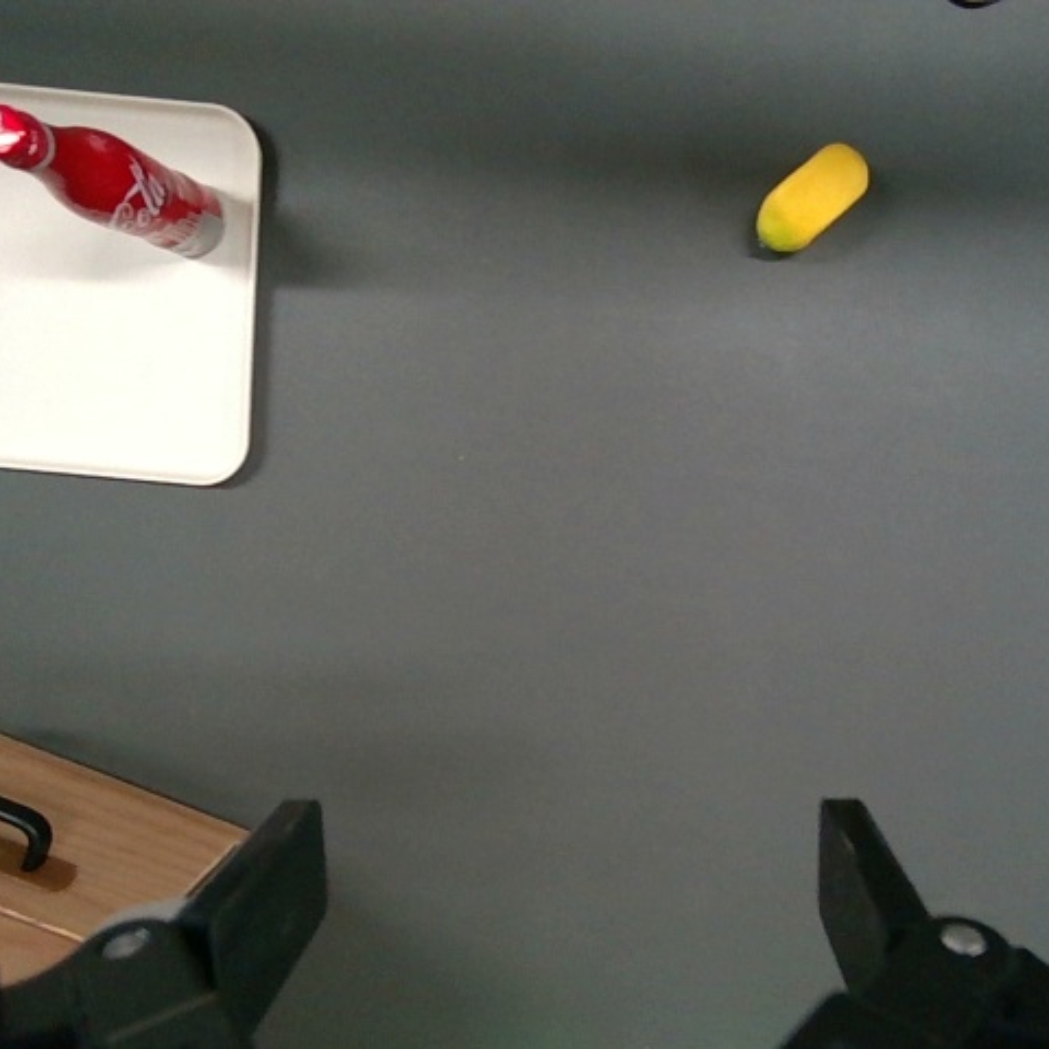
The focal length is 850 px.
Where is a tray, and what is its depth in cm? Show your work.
Location: (73, 348)
Edges: (66, 471), (86, 96)
Span in the image = √((86 − 66)² + (471 − 96)²) = 376 px
Real span ≈ 26.6 cm
Depth = focal length × real span / span in the image = 850 × 26.6 / 376 = 60.1 cm
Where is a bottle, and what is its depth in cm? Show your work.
Location: (103, 180)
Edges: (79, 212), (116, 138)
Span in the image = √((116 − 79)² + (212 − 138)²) = 83 px
Real span ≈ 4.7 cm
Depth = focal length × real span / span in the image = 850 × 4.7 / 83 = 48.1 cm
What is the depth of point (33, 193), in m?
0.593
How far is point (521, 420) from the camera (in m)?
0.616
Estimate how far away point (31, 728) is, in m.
0.639
